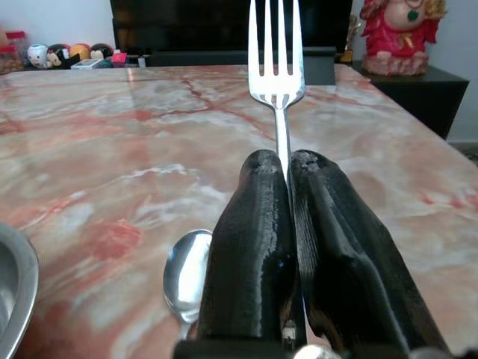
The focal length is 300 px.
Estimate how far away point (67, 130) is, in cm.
39.7
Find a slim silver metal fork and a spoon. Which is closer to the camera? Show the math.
Slim silver metal fork: at (284, 87), depth ≈ 12.7 cm
Spoon: at (184, 250), depth ≈ 18.1 cm
Comparison: 12.7 < 18.1
Answer: slim silver metal fork
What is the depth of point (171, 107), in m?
0.46
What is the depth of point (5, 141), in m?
0.37
